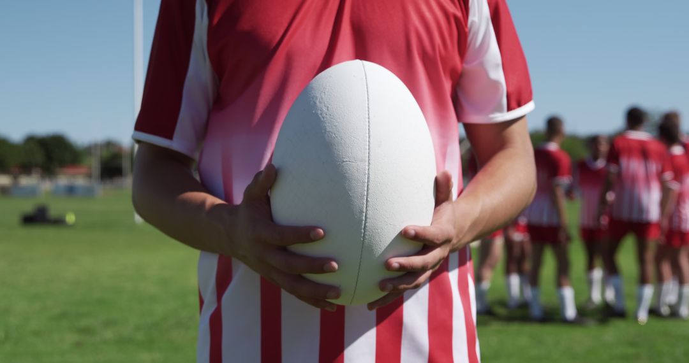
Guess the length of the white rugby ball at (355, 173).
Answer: approx. 280 mm
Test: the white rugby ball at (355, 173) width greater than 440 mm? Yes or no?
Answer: no
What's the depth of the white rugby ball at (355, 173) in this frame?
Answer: approx. 1111 mm
